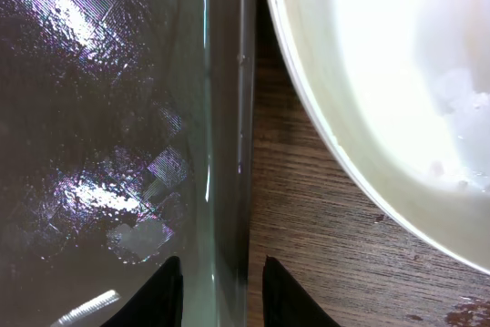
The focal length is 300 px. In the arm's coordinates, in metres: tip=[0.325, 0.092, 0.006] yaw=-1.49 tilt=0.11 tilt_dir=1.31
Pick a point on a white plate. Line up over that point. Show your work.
White plate: at (389, 100)
Where the gripper would land: (226, 239)
Gap right in the picture ≈ 0.043 m
Gap up in the picture ≈ 0.054 m
Picture right, in the arm's axes = (cos(yaw), sin(yaw)) = (cos(-1.49), sin(-1.49)) = (0.081, -0.997)
Picture up, in the arm's axes = (-sin(yaw), cos(yaw)) = (0.997, 0.081)
Move = gap right × picture right + gap up × picture up = 0.043 × (0.081, -0.997) + 0.054 × (0.997, 0.081) = (0.057, -0.038) m
Goal = tip + move = (0.325, 0.092) + (0.057, -0.038) = (0.382, 0.054) m
Distance to move = √(0.057² + (-0.038)²) = 0.069 m
Already lined up (within 0.02 m)? 0.069 ≥ 0.02, so no
